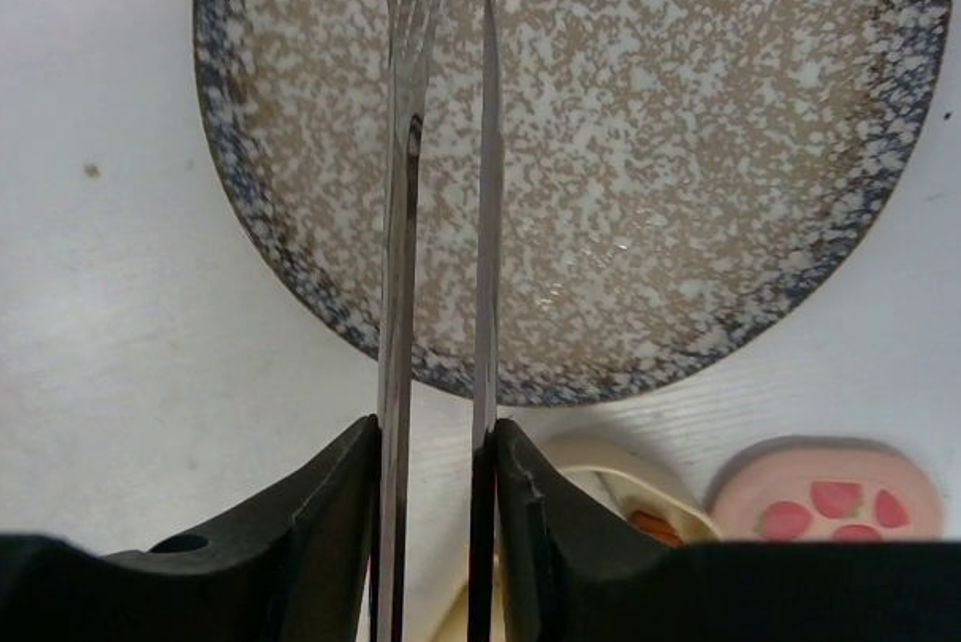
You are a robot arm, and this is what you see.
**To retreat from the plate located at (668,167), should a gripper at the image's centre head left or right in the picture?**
Left

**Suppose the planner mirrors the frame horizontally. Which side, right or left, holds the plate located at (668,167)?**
Left

